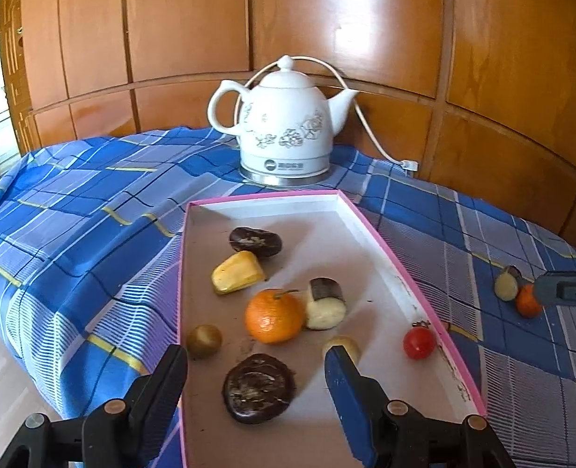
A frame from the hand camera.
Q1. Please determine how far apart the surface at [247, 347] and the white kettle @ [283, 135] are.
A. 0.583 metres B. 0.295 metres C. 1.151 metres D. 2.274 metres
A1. B

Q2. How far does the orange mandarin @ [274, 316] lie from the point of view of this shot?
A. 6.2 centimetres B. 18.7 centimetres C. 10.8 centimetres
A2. B

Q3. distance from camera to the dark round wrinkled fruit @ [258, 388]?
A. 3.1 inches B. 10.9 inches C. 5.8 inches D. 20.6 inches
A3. C

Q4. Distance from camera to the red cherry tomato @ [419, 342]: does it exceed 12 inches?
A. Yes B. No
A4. B

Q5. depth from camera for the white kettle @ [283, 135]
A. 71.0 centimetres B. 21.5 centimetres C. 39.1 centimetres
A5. C

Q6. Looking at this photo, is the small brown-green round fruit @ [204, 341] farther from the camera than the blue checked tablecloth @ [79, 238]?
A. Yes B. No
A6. B

